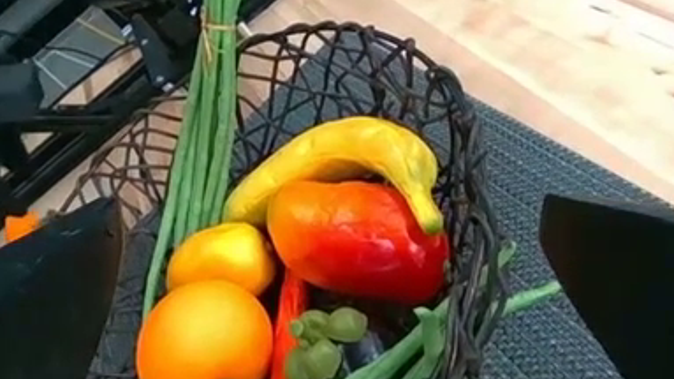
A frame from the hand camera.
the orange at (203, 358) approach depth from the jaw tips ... 14.5 cm
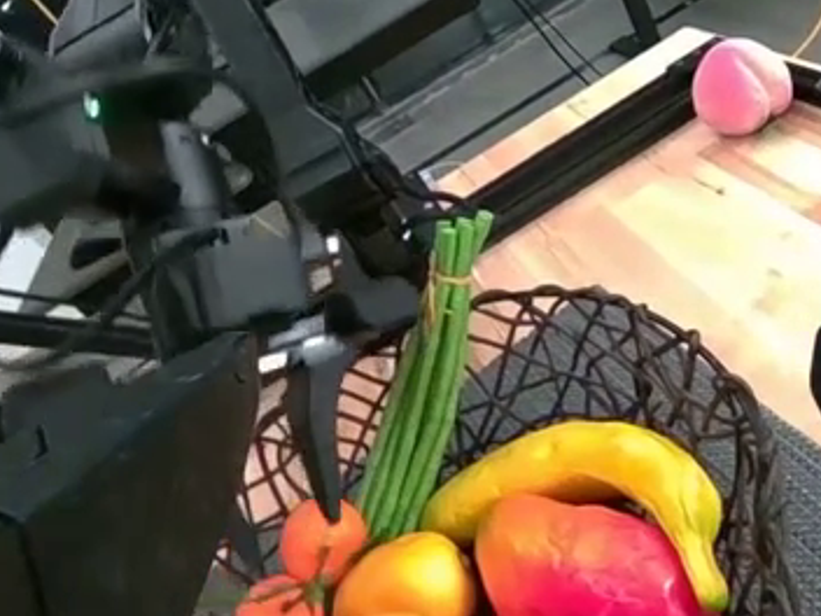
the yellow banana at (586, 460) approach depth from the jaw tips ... 19.8 cm
